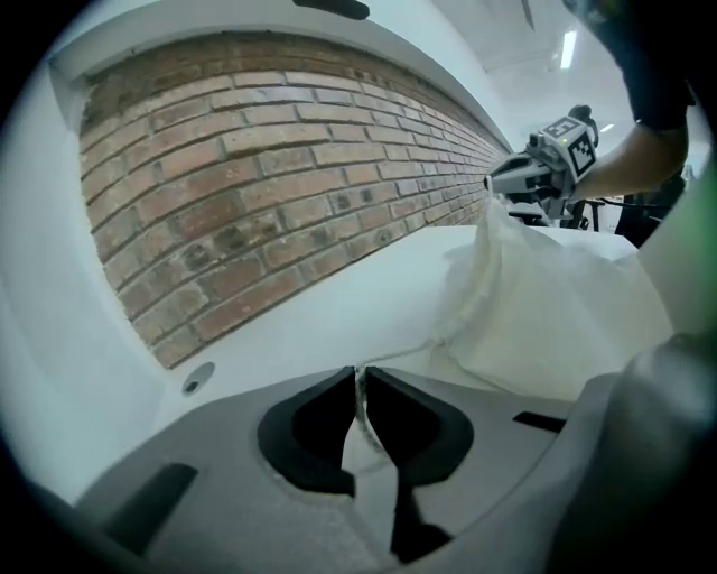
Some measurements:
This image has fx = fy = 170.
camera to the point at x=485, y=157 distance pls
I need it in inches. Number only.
41.4

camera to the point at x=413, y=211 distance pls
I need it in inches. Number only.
21.0

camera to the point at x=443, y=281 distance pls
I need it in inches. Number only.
8.9

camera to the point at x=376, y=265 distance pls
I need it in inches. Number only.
14.5

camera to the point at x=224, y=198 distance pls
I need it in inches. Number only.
9.2

